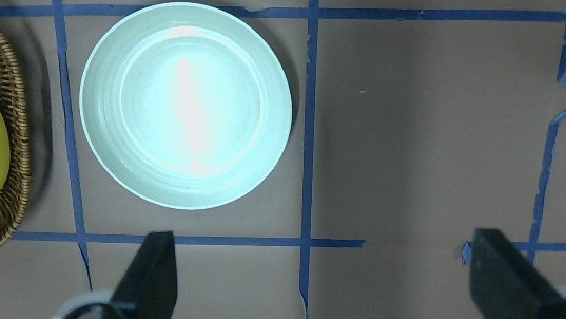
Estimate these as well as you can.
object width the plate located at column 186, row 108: 197 mm.
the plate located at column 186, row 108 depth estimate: 476 mm.
